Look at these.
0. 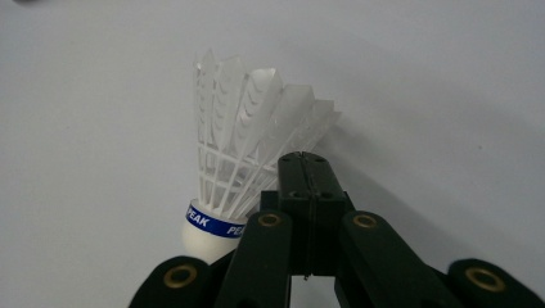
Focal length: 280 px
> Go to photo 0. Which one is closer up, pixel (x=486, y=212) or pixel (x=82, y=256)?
Pixel (x=486, y=212)
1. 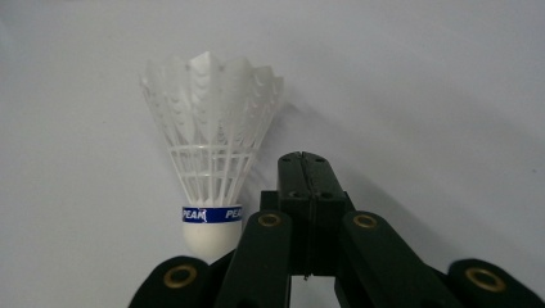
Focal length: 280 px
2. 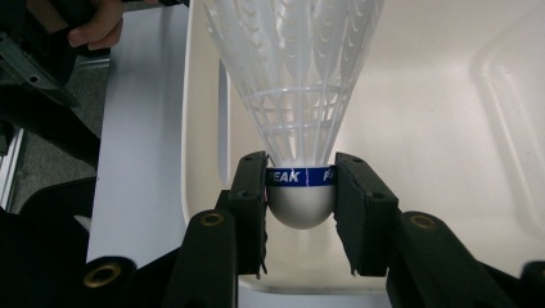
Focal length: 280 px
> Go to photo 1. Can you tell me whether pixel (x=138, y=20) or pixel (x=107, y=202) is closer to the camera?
Pixel (x=107, y=202)
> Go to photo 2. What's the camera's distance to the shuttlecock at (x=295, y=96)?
Approximately 8.1 cm
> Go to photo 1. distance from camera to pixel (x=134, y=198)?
Approximately 15.0 cm
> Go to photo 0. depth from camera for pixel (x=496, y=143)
Approximately 11.8 cm
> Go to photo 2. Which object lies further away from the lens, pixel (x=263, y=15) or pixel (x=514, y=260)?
Pixel (x=514, y=260)
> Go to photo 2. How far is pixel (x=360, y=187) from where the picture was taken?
Approximately 7.8 cm
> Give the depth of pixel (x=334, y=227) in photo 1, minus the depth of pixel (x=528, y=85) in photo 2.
-16.1 cm
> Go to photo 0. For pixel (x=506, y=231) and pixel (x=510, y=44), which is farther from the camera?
Pixel (x=510, y=44)
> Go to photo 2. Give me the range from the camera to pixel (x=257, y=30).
Approximately 7.3 cm
